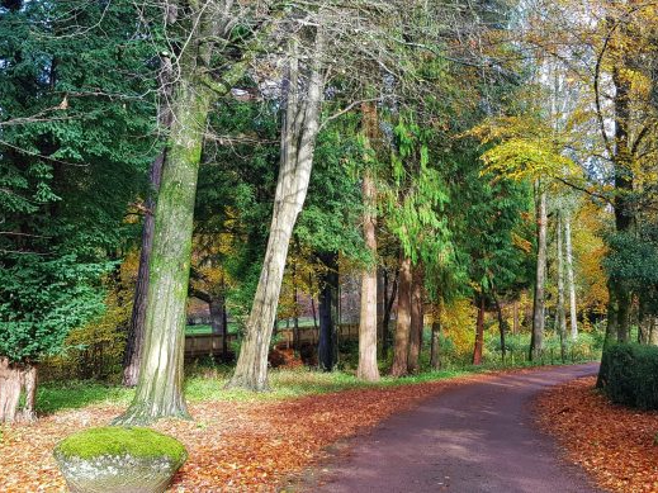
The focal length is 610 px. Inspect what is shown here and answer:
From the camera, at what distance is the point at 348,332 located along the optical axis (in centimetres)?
3329

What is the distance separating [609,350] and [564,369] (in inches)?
412

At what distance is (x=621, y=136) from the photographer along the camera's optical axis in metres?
12.9

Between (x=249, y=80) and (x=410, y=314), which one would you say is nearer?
(x=249, y=80)

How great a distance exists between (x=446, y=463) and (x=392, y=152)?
11136mm

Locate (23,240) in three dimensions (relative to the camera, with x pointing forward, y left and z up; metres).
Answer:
(9.58, 4.47, 0.09)

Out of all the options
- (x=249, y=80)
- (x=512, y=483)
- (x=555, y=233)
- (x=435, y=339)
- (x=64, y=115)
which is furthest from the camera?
(x=555, y=233)

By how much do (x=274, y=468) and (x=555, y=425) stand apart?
5.42m

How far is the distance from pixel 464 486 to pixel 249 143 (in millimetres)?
12146

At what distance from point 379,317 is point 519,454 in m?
22.8

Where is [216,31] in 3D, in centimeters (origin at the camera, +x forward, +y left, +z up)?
(958, 170, 330)

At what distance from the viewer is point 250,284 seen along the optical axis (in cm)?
1713

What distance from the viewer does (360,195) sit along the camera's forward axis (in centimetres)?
1687

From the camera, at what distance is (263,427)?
9.31 m

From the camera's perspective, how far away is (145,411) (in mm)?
9141

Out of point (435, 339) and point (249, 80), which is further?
point (435, 339)

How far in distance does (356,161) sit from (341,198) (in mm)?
1070

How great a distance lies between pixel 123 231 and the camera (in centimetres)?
1030

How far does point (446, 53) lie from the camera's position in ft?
45.7

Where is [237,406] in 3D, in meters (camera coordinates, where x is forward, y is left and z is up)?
(11.47, 1.65, -2.94)

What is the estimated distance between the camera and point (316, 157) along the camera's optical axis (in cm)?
1604

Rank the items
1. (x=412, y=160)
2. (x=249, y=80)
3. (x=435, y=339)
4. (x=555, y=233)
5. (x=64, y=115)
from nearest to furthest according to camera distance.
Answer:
(x=64, y=115) → (x=249, y=80) → (x=412, y=160) → (x=435, y=339) → (x=555, y=233)
